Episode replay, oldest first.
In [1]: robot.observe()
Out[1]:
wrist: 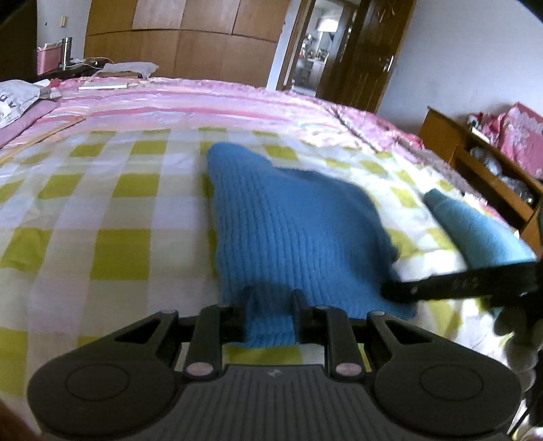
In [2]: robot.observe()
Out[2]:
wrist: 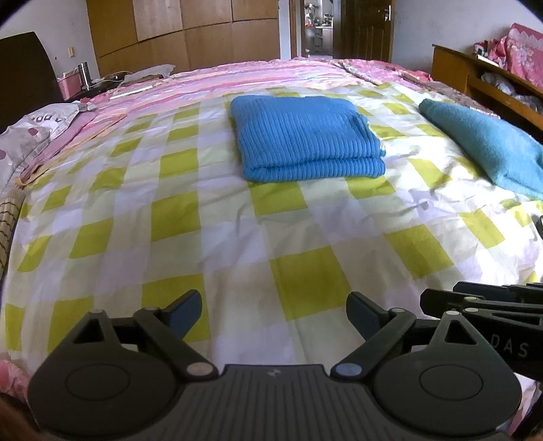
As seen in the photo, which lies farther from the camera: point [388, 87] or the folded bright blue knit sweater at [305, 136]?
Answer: Point [388, 87].
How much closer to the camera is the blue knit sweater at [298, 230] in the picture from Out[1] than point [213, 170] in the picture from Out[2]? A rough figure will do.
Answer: 11 cm.
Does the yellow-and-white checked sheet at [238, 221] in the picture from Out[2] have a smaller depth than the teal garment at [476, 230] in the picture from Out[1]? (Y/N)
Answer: Y.
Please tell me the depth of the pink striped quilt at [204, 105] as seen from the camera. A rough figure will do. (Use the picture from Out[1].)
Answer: ~62 cm.
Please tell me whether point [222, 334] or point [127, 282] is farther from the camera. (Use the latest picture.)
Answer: Point [127, 282].
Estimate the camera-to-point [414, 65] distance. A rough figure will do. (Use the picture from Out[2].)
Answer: ~174 cm.
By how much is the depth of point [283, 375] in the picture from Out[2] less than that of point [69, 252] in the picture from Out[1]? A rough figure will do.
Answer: 12 cm.
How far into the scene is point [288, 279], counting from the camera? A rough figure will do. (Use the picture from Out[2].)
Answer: ~20 cm.
